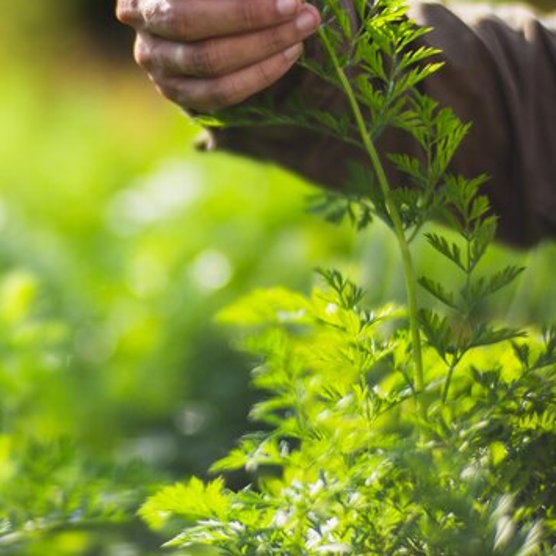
<question>What is the distance between the camera and the brown sleeve located at (483, 96)?</question>
<answer>~722 millimetres</answer>
<question>Would you mind estimating how wide the green stem located at (389, 210) is?</question>
<answer>~5 millimetres</answer>
